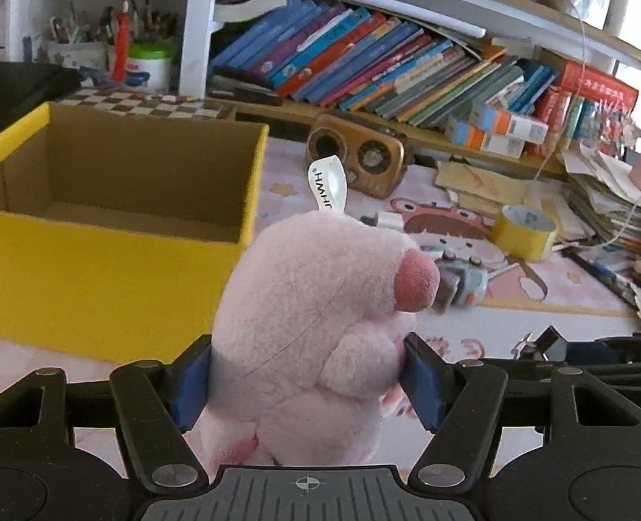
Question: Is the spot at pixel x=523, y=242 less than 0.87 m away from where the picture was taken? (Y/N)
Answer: Y.

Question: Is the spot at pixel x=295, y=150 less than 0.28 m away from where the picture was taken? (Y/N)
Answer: N.

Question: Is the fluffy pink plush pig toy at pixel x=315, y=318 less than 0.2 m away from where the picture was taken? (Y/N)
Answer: Y.

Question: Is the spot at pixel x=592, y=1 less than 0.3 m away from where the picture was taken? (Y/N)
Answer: N.

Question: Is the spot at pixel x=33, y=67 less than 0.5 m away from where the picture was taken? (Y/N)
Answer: N.

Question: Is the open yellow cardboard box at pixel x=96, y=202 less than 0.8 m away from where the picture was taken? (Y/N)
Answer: Y.

